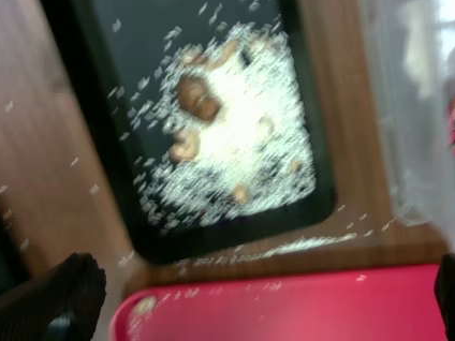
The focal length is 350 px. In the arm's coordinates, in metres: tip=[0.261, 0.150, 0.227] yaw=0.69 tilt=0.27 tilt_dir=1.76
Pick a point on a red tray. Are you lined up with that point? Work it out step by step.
Red tray: pixel (366, 305)
Spot straight below the gripper: (235, 129)
Offset right in the picture ≈ 0.147 m
Offset up in the picture ≈ -0.205 m
Picture right, in the arm's axes = (cos(yaw), sin(yaw)) = (cos(0.69), sin(0.69)) = (0.771, 0.637)
Picture up, in the arm's axes = (-sin(yaw), cos(yaw)) = (-0.637, 0.771)
Move = offset right × picture right + offset up × picture up = 0.147 × (0.771, 0.637) + (-0.205) × (-0.637, 0.771) = (0.244, -0.064) m
Goal = tip + move = (0.261, 0.150) + (0.244, -0.064) = (0.505, 0.086) m
Distance to move = √(0.244² + (-0.064)²) = 0.252 m
Lined up (within 0.02 m)? 0.252 ≥ 0.02, so no
